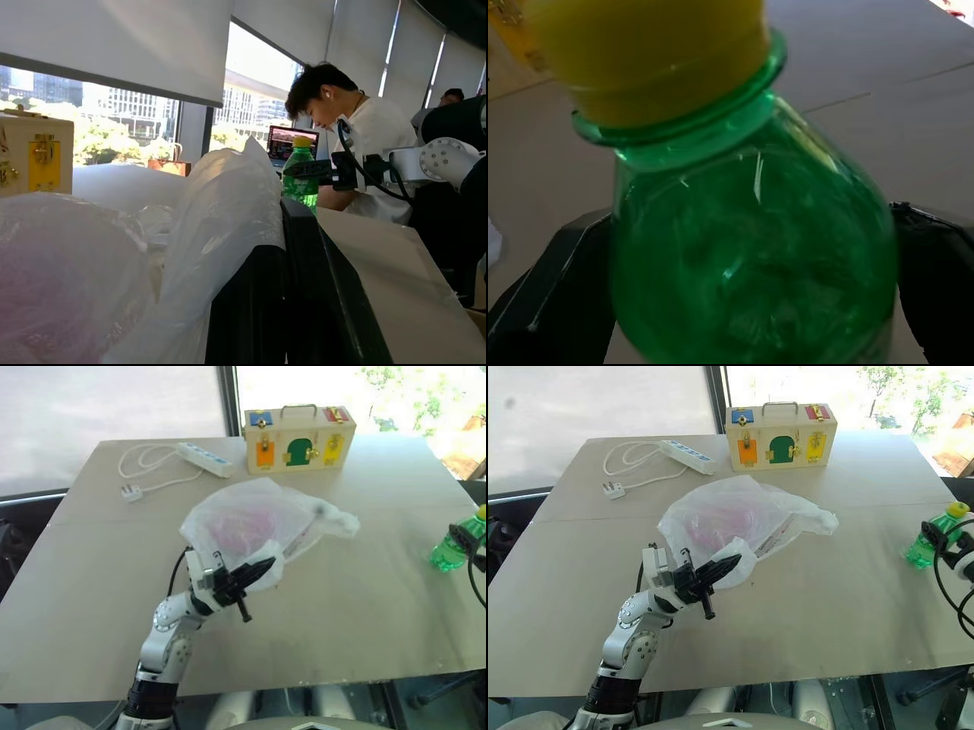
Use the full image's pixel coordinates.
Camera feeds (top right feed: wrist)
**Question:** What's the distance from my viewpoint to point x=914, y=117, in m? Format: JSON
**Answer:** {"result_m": 0.219}

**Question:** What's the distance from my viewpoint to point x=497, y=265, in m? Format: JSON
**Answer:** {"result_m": 0.207}

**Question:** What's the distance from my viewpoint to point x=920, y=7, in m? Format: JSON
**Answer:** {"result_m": 0.318}

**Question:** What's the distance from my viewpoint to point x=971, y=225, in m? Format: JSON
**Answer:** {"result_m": 0.071}

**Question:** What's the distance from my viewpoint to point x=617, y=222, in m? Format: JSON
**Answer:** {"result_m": 0.077}

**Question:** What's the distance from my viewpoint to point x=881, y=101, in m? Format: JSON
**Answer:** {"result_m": 0.237}

